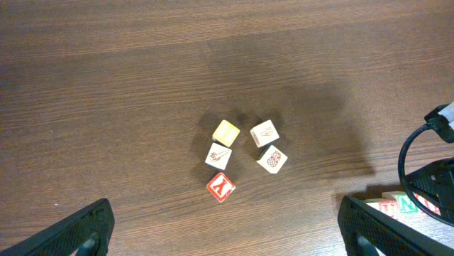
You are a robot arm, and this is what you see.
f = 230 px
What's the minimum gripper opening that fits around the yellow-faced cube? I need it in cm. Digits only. 3.0
